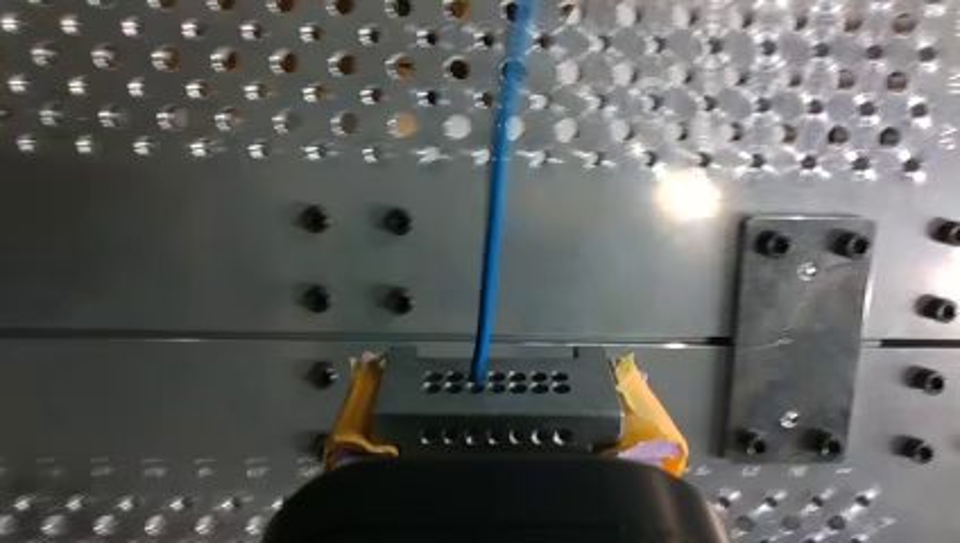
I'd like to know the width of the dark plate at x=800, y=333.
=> 5.0 cm.
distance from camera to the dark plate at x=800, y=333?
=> 26.4 cm.
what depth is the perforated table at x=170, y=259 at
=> 25.1 cm.
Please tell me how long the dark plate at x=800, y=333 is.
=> 9.8 cm.
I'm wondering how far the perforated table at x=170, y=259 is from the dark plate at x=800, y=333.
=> 23.9 cm.
